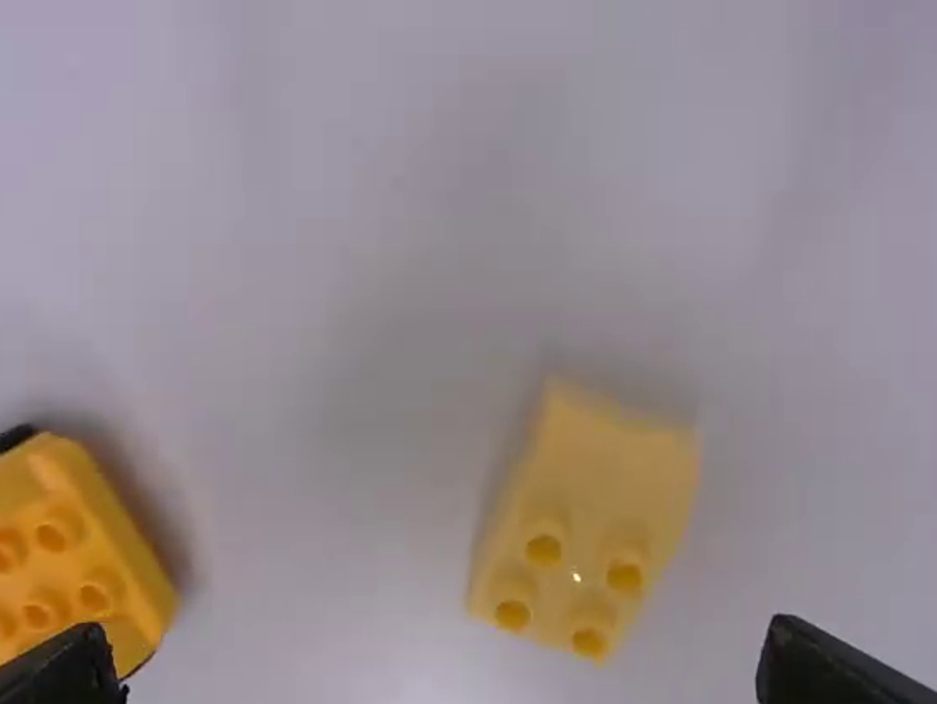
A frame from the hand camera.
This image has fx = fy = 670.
Work out how far left or right the block seen at (587, 523) is from the claw.
right by 3 cm
From the tips of the fingers, how far forward along the approach axis is the block seen at (587, 523)?
approximately 4 cm
